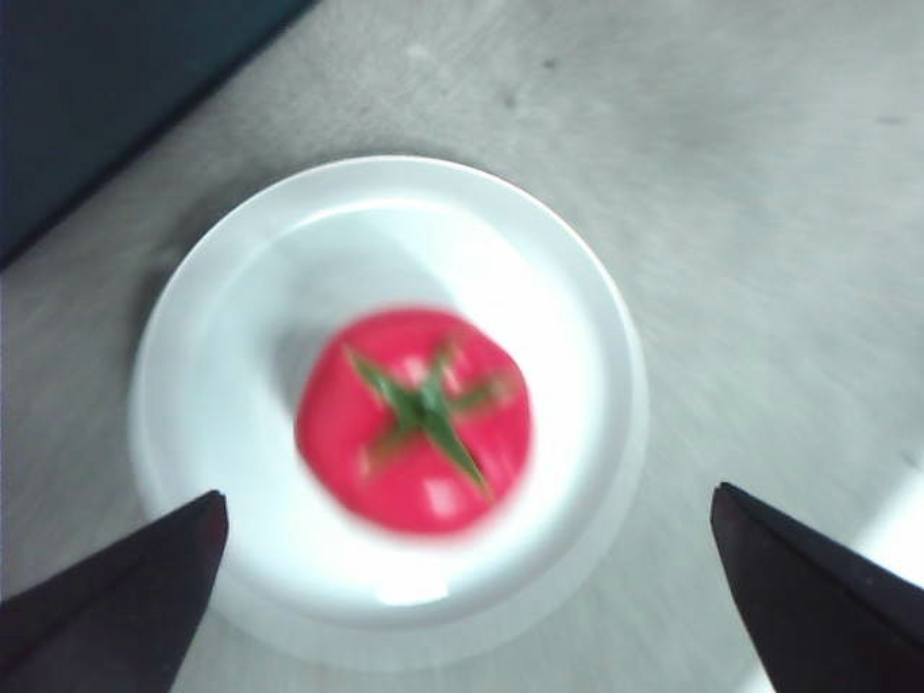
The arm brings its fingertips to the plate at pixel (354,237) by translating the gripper 5 centimeters left, 2 centimeters up and 14 centimeters forward.
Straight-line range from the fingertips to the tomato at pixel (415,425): 9 centimeters.
